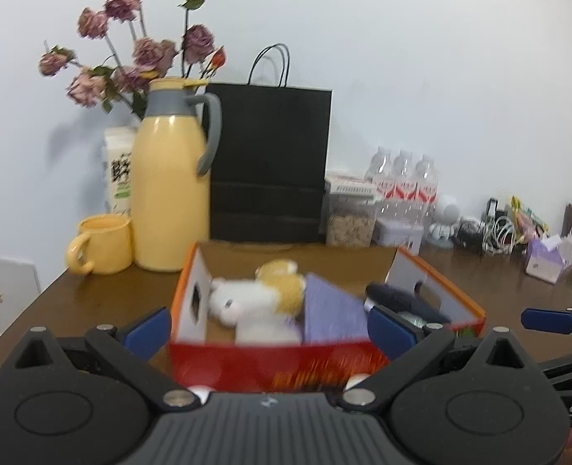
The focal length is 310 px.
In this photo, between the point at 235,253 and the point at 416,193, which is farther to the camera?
the point at 416,193

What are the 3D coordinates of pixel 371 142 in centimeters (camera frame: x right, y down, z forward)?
(20.9, -21.7, 70.8)

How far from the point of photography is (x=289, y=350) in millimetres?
236

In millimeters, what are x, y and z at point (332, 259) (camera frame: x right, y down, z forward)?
(72, 42, 471)

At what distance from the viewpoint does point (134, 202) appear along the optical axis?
0.452 m

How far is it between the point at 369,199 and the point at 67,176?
2.416 feet

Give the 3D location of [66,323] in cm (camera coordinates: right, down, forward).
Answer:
(-27.5, 11.6, 30.5)

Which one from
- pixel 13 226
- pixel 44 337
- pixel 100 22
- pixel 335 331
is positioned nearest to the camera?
pixel 44 337

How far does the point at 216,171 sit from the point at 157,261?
0.722 ft

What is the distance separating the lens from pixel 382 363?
0.264 metres

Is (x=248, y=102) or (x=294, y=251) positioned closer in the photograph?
(x=294, y=251)

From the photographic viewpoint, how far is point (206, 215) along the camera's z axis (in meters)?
0.511

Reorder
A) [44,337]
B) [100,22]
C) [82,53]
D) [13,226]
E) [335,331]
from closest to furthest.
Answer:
[44,337]
[335,331]
[100,22]
[82,53]
[13,226]

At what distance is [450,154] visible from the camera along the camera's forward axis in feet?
2.414

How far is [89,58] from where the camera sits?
559 millimetres

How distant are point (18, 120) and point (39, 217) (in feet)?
0.958

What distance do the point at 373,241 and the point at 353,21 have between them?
1.749ft

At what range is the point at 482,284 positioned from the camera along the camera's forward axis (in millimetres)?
532

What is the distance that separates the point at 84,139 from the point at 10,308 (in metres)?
0.677

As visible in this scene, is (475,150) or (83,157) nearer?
(83,157)

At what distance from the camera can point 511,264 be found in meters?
0.648

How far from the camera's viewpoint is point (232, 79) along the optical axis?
2.067 feet

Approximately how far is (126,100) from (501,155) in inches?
39.24
